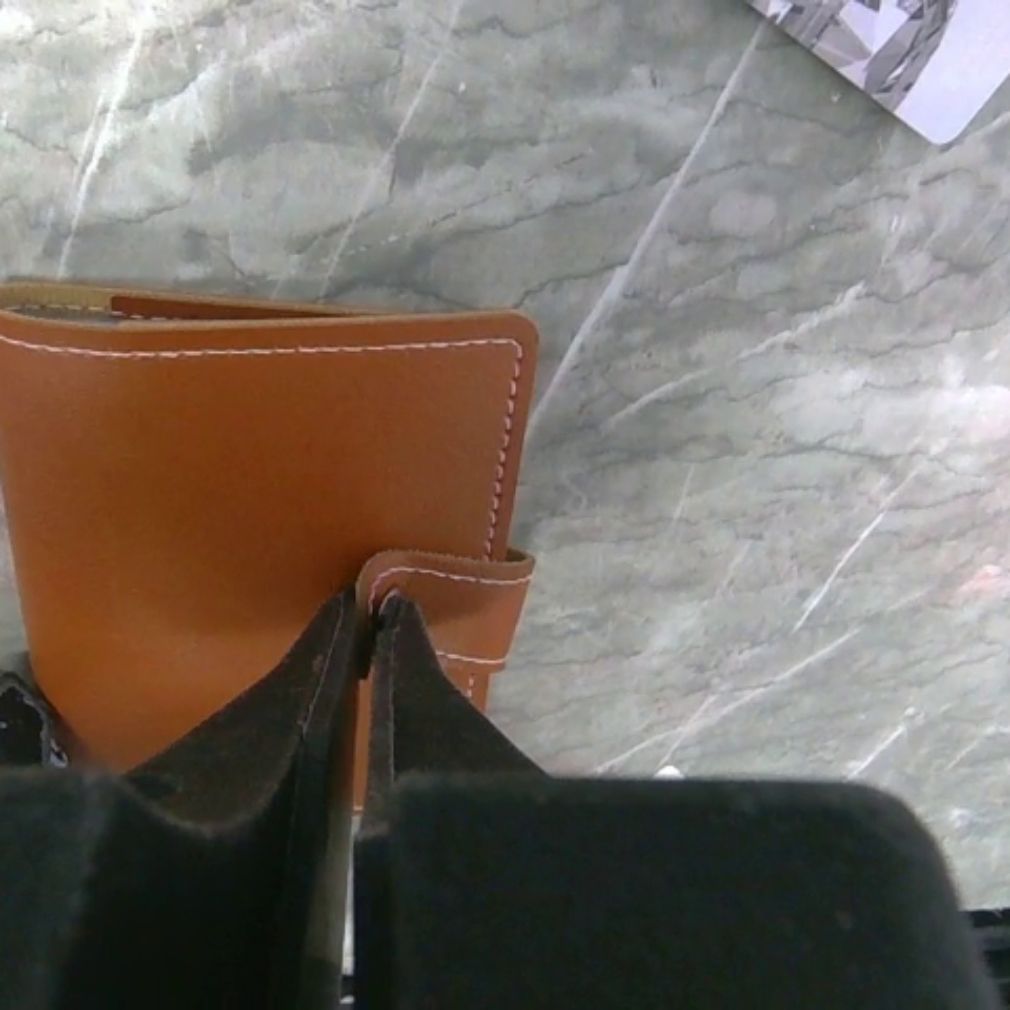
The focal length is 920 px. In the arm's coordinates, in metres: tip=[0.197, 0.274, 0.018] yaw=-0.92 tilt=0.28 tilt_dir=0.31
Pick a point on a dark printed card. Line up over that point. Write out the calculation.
Dark printed card: at (926, 53)
Where the gripper would land: (360, 548)
Error right in the image ≈ 0.079 m
Error up in the image ≈ 0.081 m
Image right, in the arm's axes = (cos(yaw), sin(yaw)) = (cos(-0.92), sin(-0.92)) = (0.606, -0.796)
Image up, in the arm's axes = (-sin(yaw), cos(yaw)) = (0.796, 0.606)
Move = error right × image right + error up × image up = 0.079 × (0.606, -0.796) + 0.081 × (0.796, 0.606) = (0.112, -0.014) m
Goal = tip + move = (0.197, 0.274) + (0.112, -0.014) = (0.309, 0.260) m
Distance to move = √(0.112² + (-0.014)²) = 0.113 m
Lined up to begin with (within 0.02 m)? 0.113 ≥ 0.02, so no
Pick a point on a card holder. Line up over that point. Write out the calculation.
Card holder: at (257, 451)
Where the gripper would land: (360, 548)
Error right in the image ≈ -0.014 m
Error up in the image ≈ 0.032 m
Image right, in the arm's axes = (cos(yaw), sin(yaw)) = (cos(-0.92), sin(-0.92)) = (0.606, -0.796)
Image up, in the arm's axes = (-sin(yaw), cos(yaw)) = (0.796, 0.606)
Move = error right × image right + error up × image up = -0.014 × (0.606, -0.796) + 0.032 × (0.796, 0.606) = (0.017, 0.031) m
Goal = tip + move = (0.197, 0.274) + (0.017, 0.031) = (0.214, 0.305) m
Distance to move = √(0.017² + 0.031²) = 0.035 m
Lined up to begin with (within 0.02 m)? 0.035 ≥ 0.02, so no
